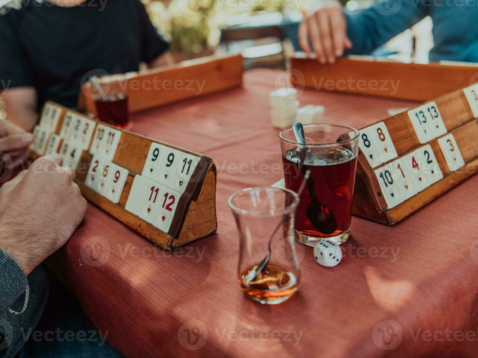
What distance separates the turkish tea glass seen at (322, 180) from the empty tea glass seen at (266, 243)?
(A) 23.5 cm
(B) 7.9 cm
(C) 16.3 cm
(D) 11.3 cm
(B) 7.9 cm
Along the viewing direction, how far away is the surface at (341, 162)?
(A) 32.8 cm
(B) 113.4 cm
(C) 49.6 cm
(D) 75.0 cm
(C) 49.6 cm
Checking: how far is the surface at (22, 262) from the surface at (341, 162)?
(A) 43.9 cm
(B) 28.8 cm
(B) 28.8 cm
